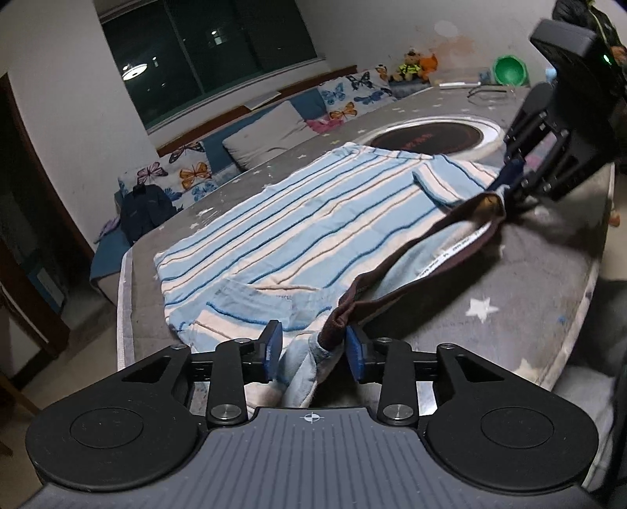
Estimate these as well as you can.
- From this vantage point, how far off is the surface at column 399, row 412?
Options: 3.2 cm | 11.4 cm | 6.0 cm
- 6.0 cm
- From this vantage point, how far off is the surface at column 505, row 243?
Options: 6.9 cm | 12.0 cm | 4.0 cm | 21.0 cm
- 21.0 cm
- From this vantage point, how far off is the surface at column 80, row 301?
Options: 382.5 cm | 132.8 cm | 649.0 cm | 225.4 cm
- 225.4 cm
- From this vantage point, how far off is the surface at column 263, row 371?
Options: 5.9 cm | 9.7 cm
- 9.7 cm
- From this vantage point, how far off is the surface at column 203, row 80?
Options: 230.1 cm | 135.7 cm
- 230.1 cm
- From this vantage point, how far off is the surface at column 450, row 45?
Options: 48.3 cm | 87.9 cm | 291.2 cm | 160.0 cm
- 160.0 cm
